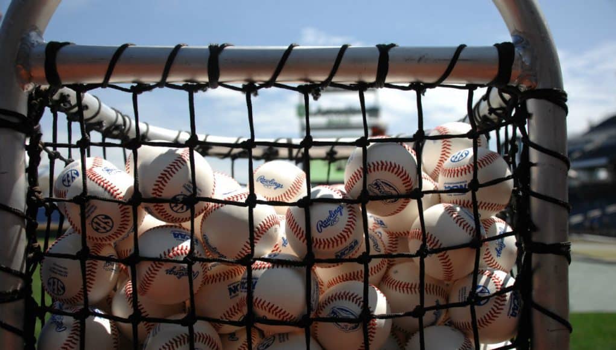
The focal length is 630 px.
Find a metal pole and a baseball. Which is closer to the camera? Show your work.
Metal pole: at (267, 63), depth ≈ 48.8 cm
Baseball: at (172, 180), depth ≈ 54.1 cm
Comparison: 48.8 < 54.1
Answer: metal pole
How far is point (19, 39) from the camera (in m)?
0.494
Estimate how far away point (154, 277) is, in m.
0.540
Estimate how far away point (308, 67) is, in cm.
48.6
